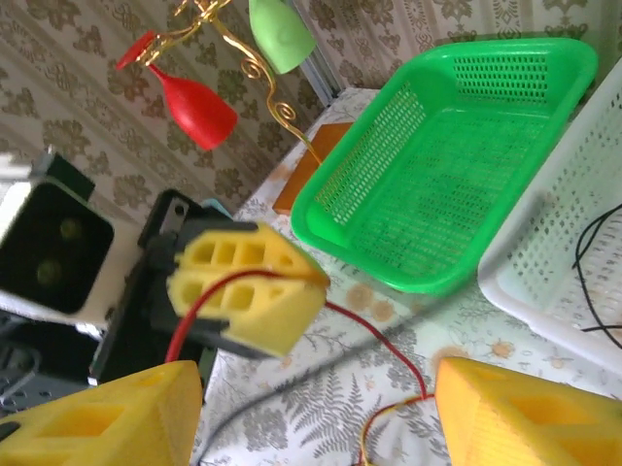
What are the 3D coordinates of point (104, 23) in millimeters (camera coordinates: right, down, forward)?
(-332, -331, 594)

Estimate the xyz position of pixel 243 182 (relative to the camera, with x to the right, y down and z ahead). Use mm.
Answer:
(-156, -112, 841)

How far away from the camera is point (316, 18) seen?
741 mm

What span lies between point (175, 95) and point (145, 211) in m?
0.263

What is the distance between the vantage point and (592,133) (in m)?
0.373

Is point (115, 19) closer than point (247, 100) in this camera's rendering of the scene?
Yes

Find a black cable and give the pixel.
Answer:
(579, 254)

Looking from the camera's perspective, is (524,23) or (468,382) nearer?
(468,382)

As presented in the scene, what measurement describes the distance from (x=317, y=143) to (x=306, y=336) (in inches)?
14.84

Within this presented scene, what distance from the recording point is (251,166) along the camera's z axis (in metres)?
0.841

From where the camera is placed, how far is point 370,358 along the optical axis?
450 mm

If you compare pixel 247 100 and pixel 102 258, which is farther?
pixel 247 100

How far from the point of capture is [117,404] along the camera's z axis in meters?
0.071

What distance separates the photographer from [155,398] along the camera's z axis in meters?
0.072

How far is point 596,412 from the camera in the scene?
0.064 meters

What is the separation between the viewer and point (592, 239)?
39.2 cm

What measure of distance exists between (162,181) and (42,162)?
0.627 meters

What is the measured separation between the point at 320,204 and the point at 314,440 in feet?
0.982
